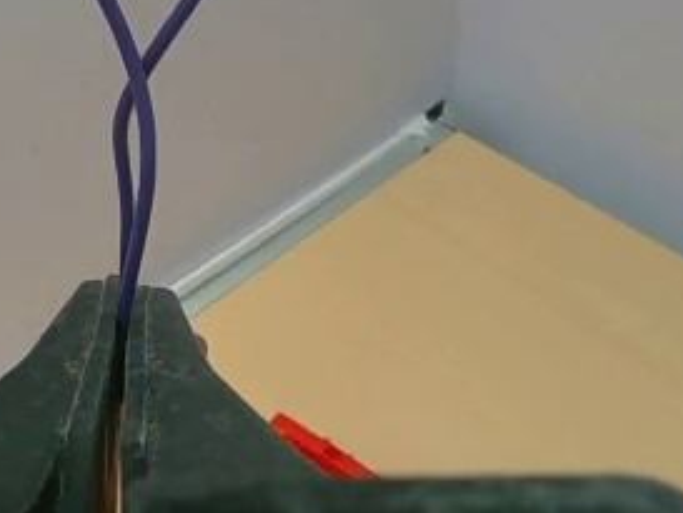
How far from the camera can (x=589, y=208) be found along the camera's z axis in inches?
28.74

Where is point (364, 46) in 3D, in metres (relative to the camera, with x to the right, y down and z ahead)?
(0.015, -0.146, 0.683)

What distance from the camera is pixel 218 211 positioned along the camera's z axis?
65.9 cm

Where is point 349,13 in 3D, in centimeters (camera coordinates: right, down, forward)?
(0.4, -16.0, 64.8)

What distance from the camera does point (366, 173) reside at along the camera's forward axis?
754 millimetres

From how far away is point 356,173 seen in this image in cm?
75.3

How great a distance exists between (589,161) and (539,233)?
0.269ft

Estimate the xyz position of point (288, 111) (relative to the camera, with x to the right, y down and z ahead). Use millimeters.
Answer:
(-36, -97, 657)

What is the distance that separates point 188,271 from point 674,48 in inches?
13.58

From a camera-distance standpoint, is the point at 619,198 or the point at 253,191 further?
the point at 619,198

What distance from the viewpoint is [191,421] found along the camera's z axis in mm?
90

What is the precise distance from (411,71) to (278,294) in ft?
0.691

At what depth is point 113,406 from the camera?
0.100 meters

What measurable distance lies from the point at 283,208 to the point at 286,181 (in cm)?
2.2

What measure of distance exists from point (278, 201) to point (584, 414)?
0.247m

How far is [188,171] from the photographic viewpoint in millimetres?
611

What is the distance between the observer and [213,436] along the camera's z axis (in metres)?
0.086

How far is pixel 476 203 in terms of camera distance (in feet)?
2.388

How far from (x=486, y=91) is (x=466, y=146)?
0.167 ft

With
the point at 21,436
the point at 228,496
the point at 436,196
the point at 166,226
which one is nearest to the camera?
the point at 228,496

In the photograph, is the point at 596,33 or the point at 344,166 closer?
the point at 596,33

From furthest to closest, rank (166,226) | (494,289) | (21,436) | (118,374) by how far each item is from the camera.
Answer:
(494,289), (166,226), (118,374), (21,436)

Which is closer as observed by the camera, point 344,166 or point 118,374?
point 118,374
